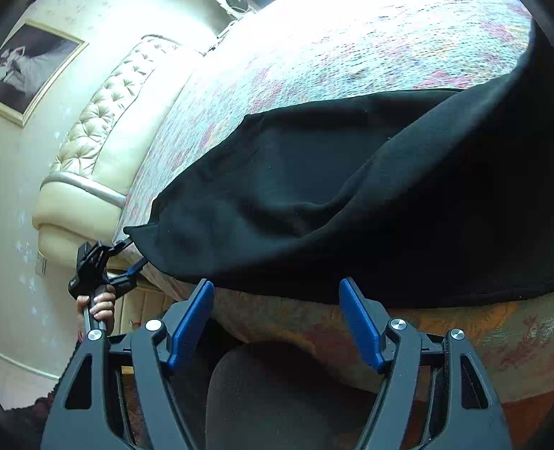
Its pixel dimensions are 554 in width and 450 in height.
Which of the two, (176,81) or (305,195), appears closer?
(305,195)

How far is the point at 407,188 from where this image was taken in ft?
0.318

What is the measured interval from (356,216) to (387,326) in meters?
0.063

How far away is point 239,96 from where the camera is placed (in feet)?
1.084

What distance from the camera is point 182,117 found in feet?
1.940

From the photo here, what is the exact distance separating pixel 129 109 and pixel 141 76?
30.3 centimetres

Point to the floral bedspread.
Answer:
(348, 47)

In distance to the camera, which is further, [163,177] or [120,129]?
[120,129]

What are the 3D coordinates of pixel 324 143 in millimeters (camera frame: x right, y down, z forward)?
(40, -67, 170)

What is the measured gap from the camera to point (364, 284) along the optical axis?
0.406 ft

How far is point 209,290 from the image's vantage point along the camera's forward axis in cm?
10.3

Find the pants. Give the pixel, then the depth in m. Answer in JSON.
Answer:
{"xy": [348, 194], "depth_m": 0.129}

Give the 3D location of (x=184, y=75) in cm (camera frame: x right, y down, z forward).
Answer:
(-64.5, -105.1, 116.9)

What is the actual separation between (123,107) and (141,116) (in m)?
0.159

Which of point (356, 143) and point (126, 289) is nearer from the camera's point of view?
point (356, 143)

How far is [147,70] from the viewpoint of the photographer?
102.5cm

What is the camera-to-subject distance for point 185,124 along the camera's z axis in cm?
51.4

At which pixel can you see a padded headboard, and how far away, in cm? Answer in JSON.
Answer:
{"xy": [109, 119], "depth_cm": 90.0}

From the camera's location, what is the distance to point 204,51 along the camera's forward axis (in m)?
1.250

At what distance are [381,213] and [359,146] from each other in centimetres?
6.8
